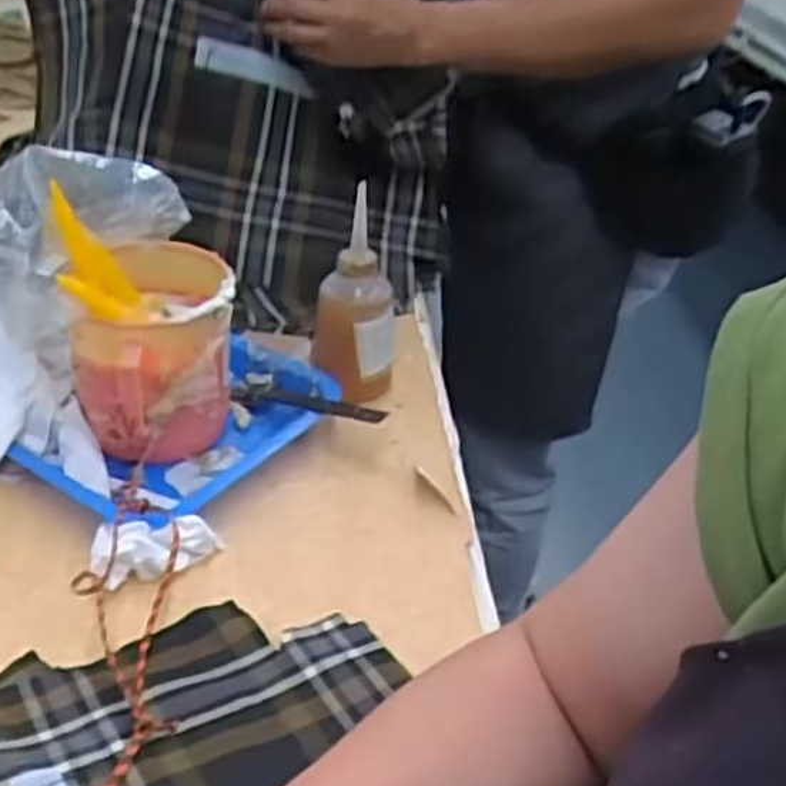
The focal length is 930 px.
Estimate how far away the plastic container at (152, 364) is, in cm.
68.2
